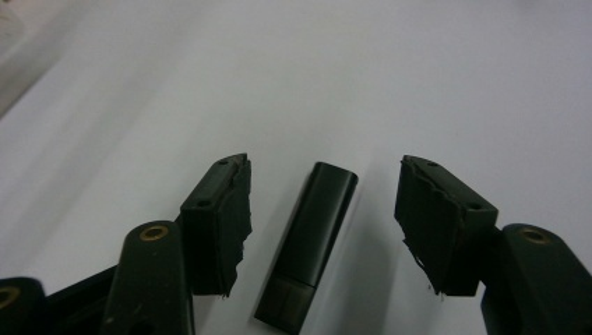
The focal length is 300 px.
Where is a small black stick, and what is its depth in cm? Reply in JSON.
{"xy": [307, 247], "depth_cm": 10.8}
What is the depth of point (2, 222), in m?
0.12
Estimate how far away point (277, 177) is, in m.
0.13
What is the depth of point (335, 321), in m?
0.10
